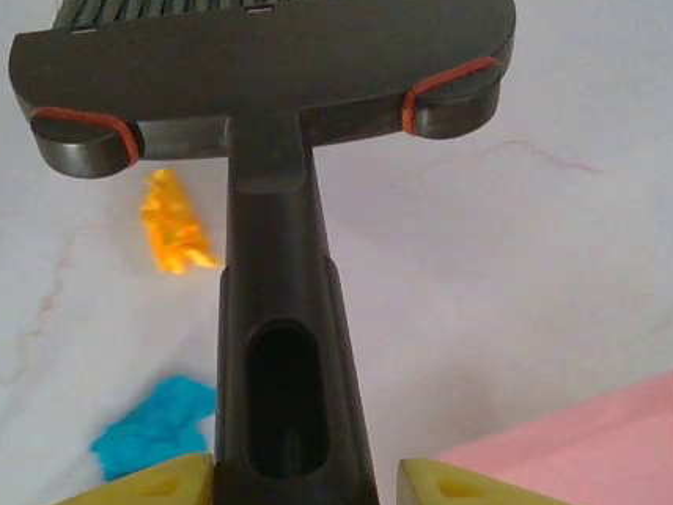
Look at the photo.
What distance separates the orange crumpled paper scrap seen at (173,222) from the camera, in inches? The camera is 12.7 in from the orange crumpled paper scrap seen at (173,222).
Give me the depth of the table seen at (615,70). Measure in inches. The table seen at (615,70) sits about 16.9 in away.
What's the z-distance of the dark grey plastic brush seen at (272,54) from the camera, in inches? Looks like 6.1 in.
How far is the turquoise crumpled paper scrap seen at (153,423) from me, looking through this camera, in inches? That's 12.4 in.
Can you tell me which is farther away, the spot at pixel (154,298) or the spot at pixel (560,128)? Looks like the spot at pixel (560,128).
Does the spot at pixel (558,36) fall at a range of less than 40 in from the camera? yes
